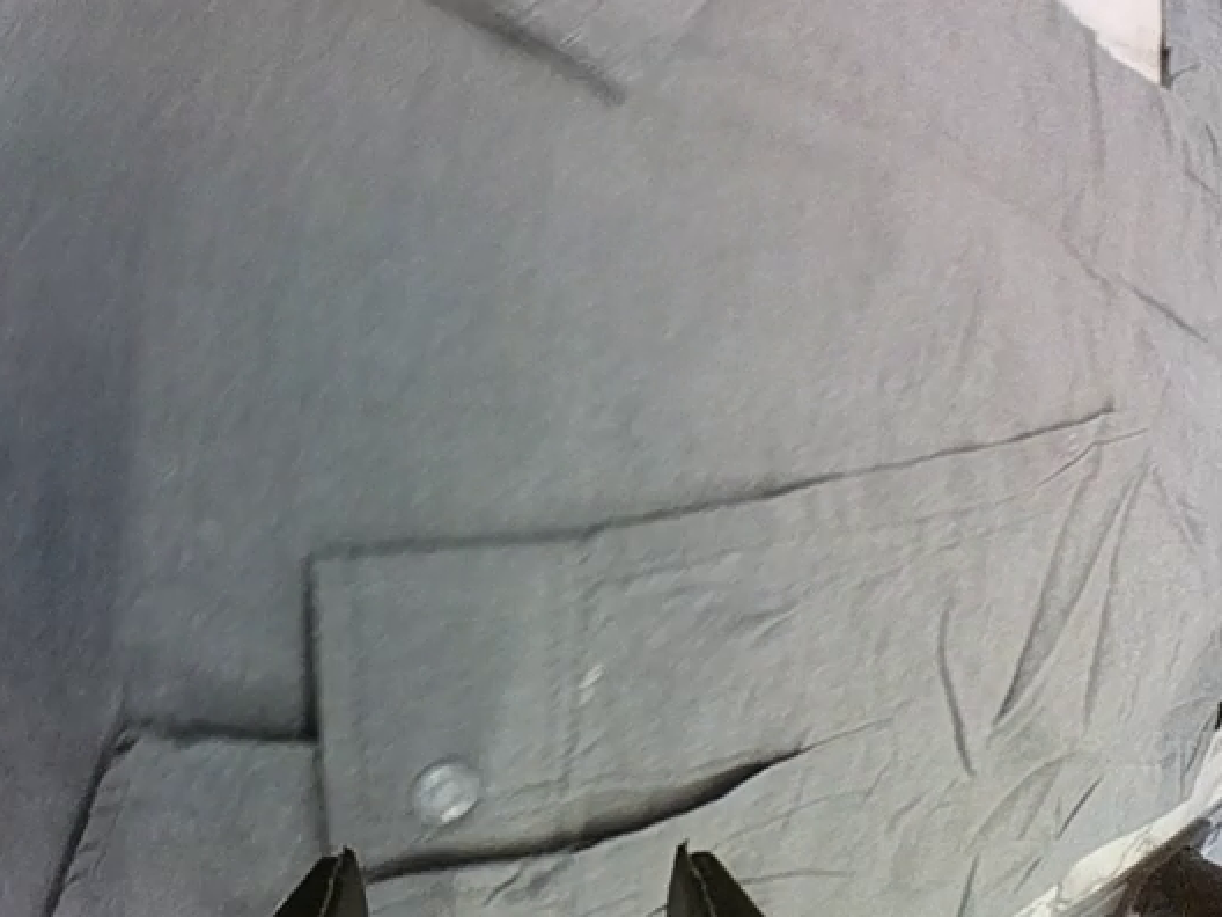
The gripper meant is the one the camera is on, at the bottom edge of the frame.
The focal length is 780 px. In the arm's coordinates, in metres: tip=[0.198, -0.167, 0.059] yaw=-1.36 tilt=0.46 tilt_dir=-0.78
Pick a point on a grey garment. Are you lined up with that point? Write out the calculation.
Grey garment: at (709, 455)
Where the gripper would land: (404, 720)
Error right in the picture ≈ 0.068 m
Error up in the picture ≈ 0.046 m
Picture right, in the arm's axes = (cos(yaw), sin(yaw)) = (cos(-1.36), sin(-1.36)) = (0.209, -0.978)
Picture up, in the arm's axes = (-sin(yaw), cos(yaw)) = (0.978, 0.209)
Move = error right × picture right + error up × picture up = 0.068 × (0.209, -0.978) + 0.046 × (0.978, 0.209) = (0.059, -0.057) m
Goal = tip + move = (0.198, -0.167) + (0.059, -0.057) = (0.257, -0.224) m
Distance to move = √(0.059² + (-0.057)²) = 0.082 m
Lined up (within 0.02 m)? 0.082 ≥ 0.02, so no
